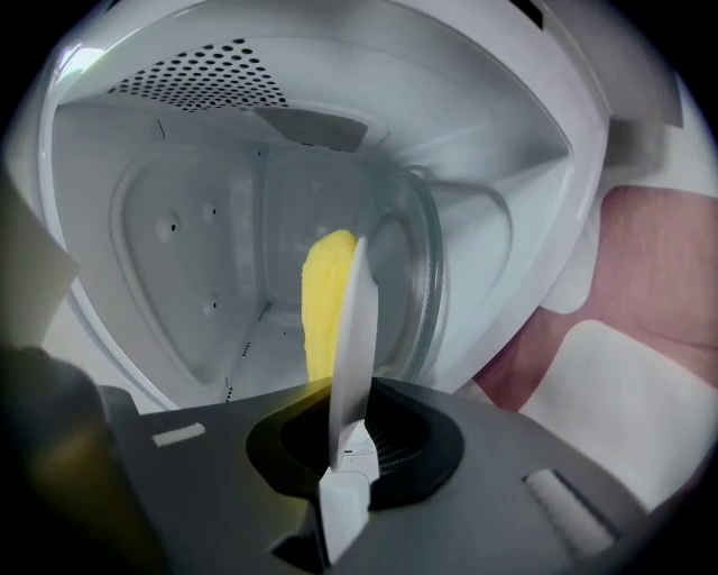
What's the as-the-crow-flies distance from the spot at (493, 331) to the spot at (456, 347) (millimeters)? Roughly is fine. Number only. 19
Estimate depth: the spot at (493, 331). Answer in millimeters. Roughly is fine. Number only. 62
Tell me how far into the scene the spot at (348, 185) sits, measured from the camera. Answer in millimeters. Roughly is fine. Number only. 216
